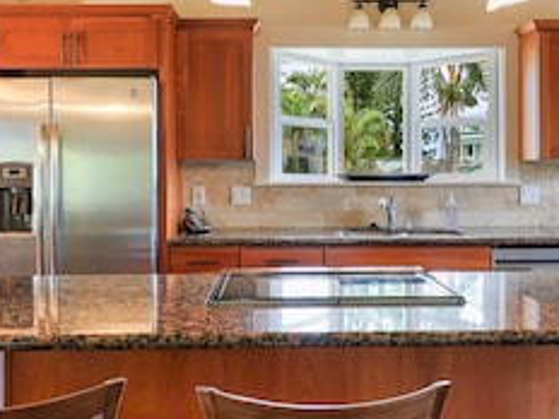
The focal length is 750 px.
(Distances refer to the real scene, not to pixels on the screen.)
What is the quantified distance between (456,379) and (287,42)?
9.84ft

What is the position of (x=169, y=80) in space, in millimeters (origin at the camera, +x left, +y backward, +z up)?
(577, -4012, 691)

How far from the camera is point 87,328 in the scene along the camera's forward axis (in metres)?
1.77

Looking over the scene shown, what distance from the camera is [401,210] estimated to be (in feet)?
15.1

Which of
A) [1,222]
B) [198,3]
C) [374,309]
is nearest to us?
[374,309]

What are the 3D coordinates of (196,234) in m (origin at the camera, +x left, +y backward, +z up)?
(0.44, -4.13, -0.13)

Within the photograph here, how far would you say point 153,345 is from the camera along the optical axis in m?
1.69

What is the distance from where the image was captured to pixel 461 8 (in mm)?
4511

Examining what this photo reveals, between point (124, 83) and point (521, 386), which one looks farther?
point (124, 83)

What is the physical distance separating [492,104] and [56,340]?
351 centimetres

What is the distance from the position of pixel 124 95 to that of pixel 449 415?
2480mm

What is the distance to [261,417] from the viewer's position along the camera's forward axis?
4.39ft

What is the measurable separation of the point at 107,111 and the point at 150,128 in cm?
23

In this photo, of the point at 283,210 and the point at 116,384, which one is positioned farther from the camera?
the point at 283,210

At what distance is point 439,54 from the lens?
15.2 ft

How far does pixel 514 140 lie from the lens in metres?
4.54

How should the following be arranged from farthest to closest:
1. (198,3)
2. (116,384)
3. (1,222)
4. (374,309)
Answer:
(198,3) > (1,222) > (374,309) > (116,384)

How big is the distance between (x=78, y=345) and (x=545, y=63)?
338 centimetres

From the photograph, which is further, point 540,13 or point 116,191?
point 540,13

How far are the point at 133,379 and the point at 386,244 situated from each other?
2.15m

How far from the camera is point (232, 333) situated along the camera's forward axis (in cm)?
171

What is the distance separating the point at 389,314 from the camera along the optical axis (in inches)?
74.0

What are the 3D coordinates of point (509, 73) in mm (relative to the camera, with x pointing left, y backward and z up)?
(-1413, -4497, 836)
